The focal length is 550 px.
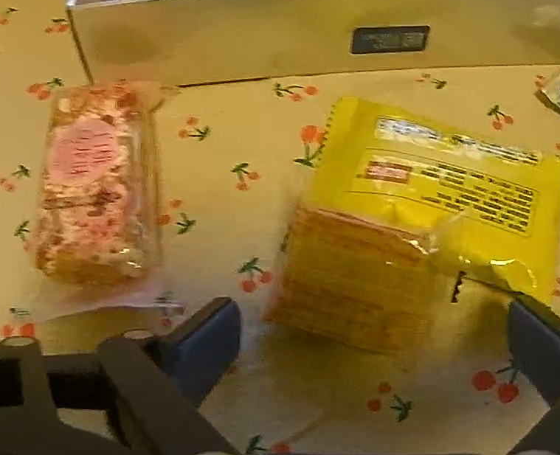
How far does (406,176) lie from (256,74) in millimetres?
84

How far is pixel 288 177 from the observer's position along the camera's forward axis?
199 millimetres

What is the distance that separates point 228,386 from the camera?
162 mm

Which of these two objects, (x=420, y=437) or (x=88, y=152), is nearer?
(x=420, y=437)

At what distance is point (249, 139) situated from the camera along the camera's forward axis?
0.209 metres

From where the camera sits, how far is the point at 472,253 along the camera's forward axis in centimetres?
15.8

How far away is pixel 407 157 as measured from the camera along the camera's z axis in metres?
0.176

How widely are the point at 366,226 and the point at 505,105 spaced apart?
10.9cm

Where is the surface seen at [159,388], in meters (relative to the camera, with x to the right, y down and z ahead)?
(-0.020, 0.026, 0.084)

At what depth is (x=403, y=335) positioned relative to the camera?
0.149 m

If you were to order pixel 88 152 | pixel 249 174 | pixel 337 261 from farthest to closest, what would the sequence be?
1. pixel 249 174
2. pixel 88 152
3. pixel 337 261

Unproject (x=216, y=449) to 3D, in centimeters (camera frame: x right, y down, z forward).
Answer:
(-0.9, 2.9, 6.9)

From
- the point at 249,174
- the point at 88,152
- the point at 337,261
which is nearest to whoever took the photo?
the point at 337,261

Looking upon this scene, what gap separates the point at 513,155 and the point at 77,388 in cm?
15.2

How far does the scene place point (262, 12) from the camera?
0.192m

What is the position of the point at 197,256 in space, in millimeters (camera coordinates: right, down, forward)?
(-28, 10, 185)

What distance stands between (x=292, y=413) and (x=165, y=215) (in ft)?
0.269

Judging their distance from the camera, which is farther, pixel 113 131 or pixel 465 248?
pixel 113 131

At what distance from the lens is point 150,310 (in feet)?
0.580

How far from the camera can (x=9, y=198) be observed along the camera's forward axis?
0.201 metres

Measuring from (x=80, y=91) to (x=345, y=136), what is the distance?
0.332ft

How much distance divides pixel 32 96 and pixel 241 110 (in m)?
0.101

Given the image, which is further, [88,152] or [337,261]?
[88,152]
